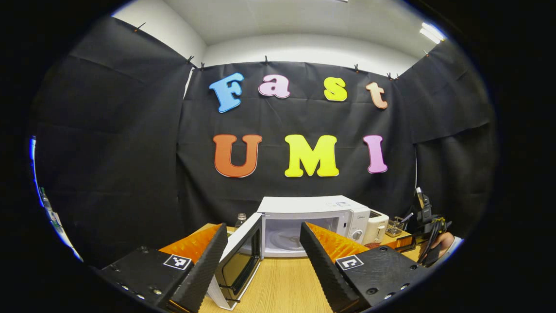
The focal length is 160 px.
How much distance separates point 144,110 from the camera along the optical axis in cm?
59.8

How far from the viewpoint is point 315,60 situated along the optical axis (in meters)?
1.118

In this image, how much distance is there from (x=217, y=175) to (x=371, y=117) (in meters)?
1.149

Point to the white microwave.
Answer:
(316, 223)

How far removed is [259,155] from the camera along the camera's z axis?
92.9 centimetres

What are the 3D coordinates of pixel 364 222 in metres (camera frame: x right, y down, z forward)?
(0.307, 0.260, 0.434)

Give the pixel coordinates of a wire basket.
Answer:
(395,226)

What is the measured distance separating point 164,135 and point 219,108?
1.376 feet

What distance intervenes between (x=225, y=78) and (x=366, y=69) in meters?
1.254

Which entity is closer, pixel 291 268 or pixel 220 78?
pixel 291 268

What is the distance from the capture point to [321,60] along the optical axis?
1110 mm

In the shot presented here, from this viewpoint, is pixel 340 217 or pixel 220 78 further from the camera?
pixel 220 78

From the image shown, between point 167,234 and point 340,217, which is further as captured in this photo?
point 167,234

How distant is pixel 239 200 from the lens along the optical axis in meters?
0.869

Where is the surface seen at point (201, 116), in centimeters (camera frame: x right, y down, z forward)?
(-51.5, -31.0, 92.7)

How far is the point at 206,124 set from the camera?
0.927 m

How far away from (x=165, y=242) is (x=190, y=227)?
0.795ft

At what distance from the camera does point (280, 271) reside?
0.381 m

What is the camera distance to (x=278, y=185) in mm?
903

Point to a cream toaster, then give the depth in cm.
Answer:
(375, 226), 47.8 cm
